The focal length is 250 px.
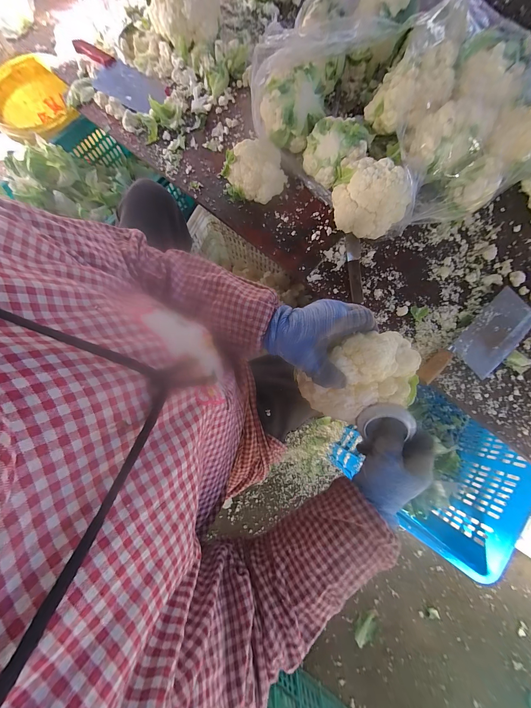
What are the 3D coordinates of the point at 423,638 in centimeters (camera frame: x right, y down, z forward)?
(44.9, 80.9, 70.5)

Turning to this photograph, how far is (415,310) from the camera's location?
52.0 centimetres

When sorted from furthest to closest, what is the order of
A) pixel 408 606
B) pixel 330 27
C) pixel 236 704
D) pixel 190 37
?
pixel 408 606 → pixel 190 37 → pixel 330 27 → pixel 236 704

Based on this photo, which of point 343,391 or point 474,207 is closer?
point 343,391

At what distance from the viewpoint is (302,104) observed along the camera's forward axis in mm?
490

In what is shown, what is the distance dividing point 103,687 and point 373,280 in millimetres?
603

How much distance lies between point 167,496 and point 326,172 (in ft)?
2.053

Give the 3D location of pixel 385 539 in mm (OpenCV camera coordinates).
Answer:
(122, 189, 252)

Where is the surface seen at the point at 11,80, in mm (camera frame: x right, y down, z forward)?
(-784, -846, 766)

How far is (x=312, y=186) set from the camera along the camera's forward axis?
559mm

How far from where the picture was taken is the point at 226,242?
789 mm

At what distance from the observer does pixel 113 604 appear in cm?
11.9

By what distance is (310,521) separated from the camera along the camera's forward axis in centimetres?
28.6

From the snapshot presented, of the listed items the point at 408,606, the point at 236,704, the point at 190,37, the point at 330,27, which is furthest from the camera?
the point at 408,606

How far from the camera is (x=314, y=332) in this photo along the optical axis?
0.264 metres

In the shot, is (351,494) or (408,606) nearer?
(351,494)

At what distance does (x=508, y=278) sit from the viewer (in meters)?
0.517

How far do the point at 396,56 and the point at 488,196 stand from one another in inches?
14.98

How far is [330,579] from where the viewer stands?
25.2 centimetres

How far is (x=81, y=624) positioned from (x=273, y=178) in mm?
647

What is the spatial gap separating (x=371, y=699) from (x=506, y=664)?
0.389 meters

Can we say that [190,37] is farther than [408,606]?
No

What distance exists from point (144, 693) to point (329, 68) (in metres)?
0.894
